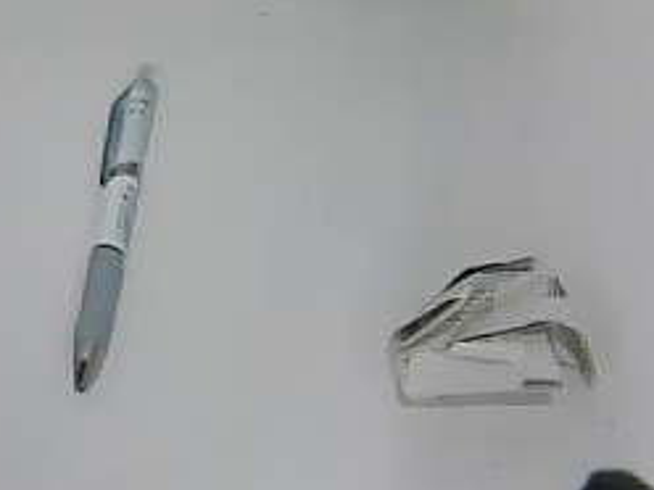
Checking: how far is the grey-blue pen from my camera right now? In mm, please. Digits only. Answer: 429
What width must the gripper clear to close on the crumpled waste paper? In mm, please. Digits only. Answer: 57
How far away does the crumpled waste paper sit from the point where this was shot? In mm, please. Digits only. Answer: 404
